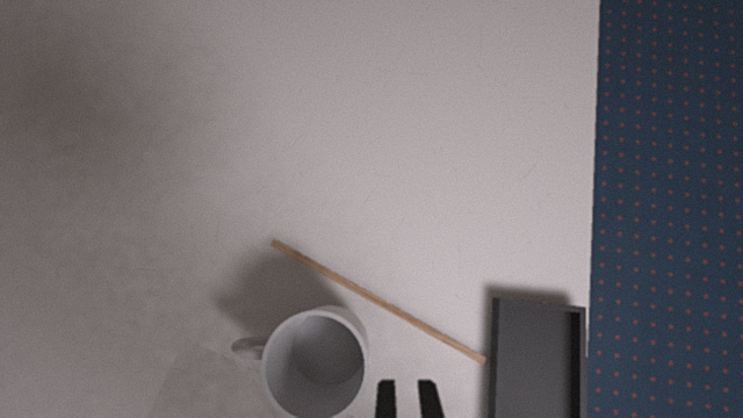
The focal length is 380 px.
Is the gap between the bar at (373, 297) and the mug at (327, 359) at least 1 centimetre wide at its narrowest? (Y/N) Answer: Y
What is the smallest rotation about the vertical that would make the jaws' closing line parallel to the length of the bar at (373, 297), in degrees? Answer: About 29 degrees
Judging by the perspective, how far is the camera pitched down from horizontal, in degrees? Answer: About 80 degrees
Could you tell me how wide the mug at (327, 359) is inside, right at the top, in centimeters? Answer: About 8 centimetres
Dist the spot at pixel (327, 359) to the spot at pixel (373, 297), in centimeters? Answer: About 8 centimetres
